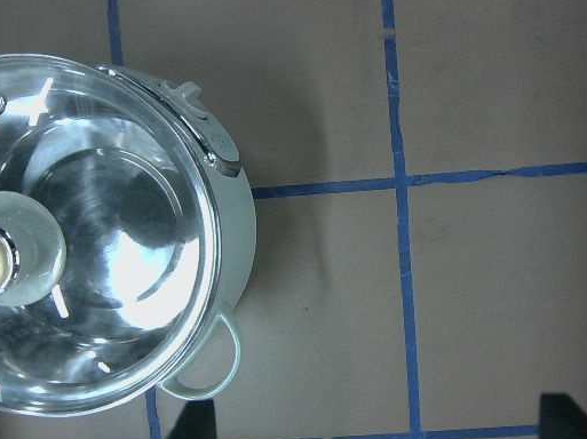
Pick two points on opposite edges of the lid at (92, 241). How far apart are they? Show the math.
Real size ≈ 22.5 cm
Edge pixels: (92, 69), (92, 409)
Size in pixels = 409 − 69 = 340 px
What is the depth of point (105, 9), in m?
0.466
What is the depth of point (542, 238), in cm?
47.1
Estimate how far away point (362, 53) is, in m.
0.462
